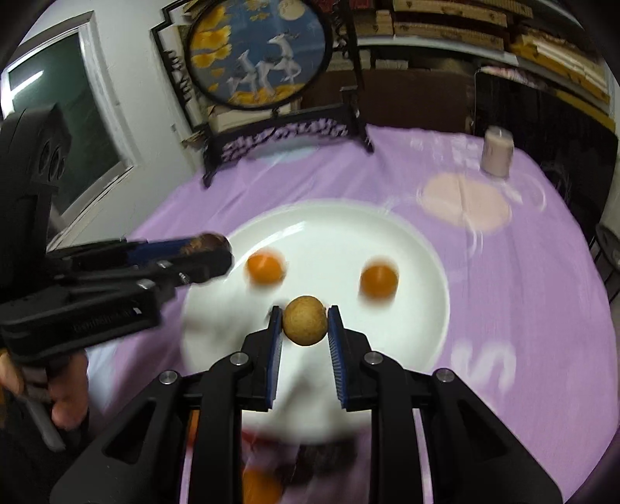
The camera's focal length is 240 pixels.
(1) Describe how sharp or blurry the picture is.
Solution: The picture is noticeably blurred, with motion streaks across the tabletop and the things on it.
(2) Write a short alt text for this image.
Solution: A black gripper holds a small round fruit above a white plate with orange fruits on it.
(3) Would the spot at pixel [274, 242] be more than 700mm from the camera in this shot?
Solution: No
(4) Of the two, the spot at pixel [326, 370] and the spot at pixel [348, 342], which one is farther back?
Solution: spot at pixel [326, 370]
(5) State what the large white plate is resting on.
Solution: The large white plate is resting on a table with a purple covering.
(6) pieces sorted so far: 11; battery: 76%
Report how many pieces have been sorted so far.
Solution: So far, 11 pieces have been sorted.
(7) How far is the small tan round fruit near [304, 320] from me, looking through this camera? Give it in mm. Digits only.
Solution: 114
